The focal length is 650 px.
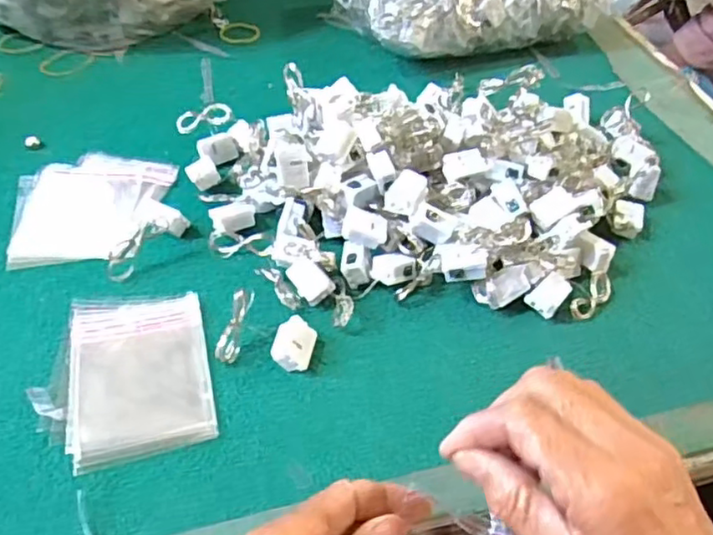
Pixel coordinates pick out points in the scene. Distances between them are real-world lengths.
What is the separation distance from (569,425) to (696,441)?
0.157 meters

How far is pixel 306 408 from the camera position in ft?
1.159

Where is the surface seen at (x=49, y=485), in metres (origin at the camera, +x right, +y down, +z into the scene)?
(-0.147, 0.105, 0.318)

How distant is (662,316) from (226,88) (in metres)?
0.393

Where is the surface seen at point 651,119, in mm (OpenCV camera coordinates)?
(251, -126, 548)

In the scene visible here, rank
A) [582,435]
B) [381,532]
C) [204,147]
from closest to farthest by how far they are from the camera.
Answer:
1. [582,435]
2. [381,532]
3. [204,147]

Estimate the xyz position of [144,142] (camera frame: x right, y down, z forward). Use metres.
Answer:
(-0.162, -0.096, 0.506)

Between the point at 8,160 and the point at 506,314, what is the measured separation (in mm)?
370

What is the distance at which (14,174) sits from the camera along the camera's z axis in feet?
1.559

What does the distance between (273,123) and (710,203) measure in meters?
0.334

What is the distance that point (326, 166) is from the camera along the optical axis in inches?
16.55

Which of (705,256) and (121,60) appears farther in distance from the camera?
(121,60)

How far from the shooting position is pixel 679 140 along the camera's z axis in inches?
20.93

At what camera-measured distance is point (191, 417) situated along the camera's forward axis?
34.3cm

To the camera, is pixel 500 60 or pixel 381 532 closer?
pixel 381 532

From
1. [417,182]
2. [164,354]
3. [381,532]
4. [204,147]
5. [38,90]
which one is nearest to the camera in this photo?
[381,532]

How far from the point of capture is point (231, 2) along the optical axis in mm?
665

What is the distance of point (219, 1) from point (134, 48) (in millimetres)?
111

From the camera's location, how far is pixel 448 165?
1.426ft

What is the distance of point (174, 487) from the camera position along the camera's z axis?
0.320 meters

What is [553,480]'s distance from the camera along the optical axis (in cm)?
22.8

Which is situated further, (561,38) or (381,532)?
(561,38)

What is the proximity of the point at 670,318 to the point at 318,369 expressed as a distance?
0.224m
